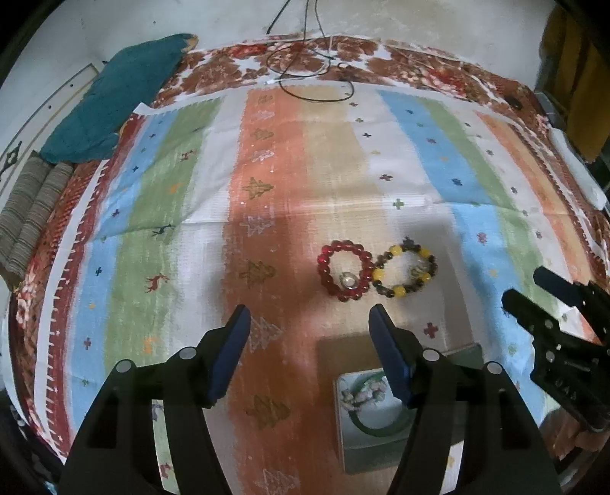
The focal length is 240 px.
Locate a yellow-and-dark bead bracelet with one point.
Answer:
(406, 271)

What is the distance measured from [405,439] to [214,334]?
0.226m

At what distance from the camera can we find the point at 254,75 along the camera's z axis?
49.7 centimetres

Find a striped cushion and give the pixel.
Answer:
(26, 205)

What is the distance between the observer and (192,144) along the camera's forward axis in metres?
0.366

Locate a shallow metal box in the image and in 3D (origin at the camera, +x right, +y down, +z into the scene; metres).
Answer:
[376, 415], at (0.066, 0.161, 0.182)

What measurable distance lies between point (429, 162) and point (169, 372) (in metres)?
0.432

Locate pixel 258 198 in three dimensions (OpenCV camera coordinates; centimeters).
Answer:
(-6.7, -7.1, 30.3)

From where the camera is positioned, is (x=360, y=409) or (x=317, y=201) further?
(x=317, y=201)

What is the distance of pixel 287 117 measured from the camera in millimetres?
395

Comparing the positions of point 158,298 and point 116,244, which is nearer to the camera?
point 158,298

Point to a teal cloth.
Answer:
(118,99)

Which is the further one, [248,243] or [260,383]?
[248,243]

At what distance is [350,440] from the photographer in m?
0.172

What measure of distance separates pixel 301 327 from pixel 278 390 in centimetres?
6.9

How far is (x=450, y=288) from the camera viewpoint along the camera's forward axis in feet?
0.812

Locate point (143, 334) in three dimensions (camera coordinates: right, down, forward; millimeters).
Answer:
(-196, 99, 214)

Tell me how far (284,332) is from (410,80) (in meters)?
0.755

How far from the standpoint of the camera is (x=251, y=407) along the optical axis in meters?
0.182

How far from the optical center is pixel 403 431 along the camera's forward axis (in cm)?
17.2

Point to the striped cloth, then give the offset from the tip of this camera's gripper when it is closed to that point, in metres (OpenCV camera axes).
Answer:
(290, 198), offset (-0.024, -0.105, 0.174)

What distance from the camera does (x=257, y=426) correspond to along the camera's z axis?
172 mm

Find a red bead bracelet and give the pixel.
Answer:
(345,271)
